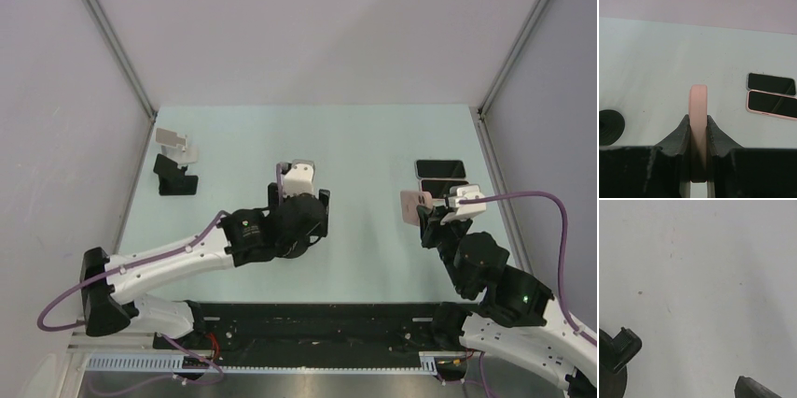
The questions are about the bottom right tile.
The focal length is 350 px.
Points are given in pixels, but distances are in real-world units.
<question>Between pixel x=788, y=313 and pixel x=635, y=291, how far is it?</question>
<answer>178 mm.</answer>
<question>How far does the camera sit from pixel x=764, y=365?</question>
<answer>398 mm.</answer>
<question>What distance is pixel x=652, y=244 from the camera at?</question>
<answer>407 mm.</answer>
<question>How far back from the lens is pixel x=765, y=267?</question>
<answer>431 mm.</answer>
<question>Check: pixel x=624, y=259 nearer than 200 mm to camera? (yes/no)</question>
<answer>No.</answer>
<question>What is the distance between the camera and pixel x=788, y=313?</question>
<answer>421 mm.</answer>
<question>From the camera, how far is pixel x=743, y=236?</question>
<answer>436 mm.</answer>
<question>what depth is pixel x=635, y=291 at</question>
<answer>387 mm.</answer>
